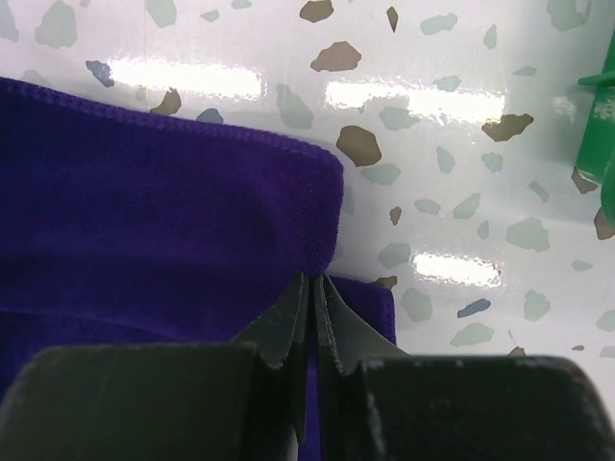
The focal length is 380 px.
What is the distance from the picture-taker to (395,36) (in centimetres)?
15.5

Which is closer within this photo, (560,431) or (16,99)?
(560,431)

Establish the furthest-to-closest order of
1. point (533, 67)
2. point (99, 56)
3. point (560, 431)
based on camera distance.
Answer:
1. point (99, 56)
2. point (533, 67)
3. point (560, 431)

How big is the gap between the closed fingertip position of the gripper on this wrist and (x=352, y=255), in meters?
0.040

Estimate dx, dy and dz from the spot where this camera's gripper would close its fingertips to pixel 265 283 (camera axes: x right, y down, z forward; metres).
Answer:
(-0.022, 0.005, 0.032)

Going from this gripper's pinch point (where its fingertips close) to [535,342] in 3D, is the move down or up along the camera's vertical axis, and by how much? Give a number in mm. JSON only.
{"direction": "down", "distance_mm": 34}

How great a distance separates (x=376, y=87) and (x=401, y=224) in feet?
0.201

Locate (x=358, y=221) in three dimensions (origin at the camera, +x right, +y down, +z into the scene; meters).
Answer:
(0.021, -0.007, 0.178)

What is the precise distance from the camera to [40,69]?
0.594 ft

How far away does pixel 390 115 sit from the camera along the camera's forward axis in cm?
16.3

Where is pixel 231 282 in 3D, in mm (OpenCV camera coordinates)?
(-41, 23, 184)

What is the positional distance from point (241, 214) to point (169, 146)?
1.74 inches

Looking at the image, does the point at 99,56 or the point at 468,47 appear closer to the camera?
the point at 468,47

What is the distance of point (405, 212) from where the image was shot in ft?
0.571

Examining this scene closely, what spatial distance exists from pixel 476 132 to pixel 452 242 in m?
0.050

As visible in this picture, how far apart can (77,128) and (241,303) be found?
110 mm

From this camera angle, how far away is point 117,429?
2.9 cm

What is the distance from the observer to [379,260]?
0.182 m

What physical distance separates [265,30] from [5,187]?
0.143 metres

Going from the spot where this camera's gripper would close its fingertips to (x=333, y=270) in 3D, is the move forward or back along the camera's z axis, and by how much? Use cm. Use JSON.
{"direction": "forward", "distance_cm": 3.8}

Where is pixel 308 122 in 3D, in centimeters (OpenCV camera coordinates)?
(-0.3, -5.1, 16.9)

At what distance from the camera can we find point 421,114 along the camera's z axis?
0.530ft

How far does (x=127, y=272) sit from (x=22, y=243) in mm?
54

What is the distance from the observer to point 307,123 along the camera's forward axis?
0.556 ft

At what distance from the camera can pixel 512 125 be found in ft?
0.516

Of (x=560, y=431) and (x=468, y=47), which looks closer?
(x=560, y=431)

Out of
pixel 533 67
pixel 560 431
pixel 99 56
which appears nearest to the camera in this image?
pixel 560 431
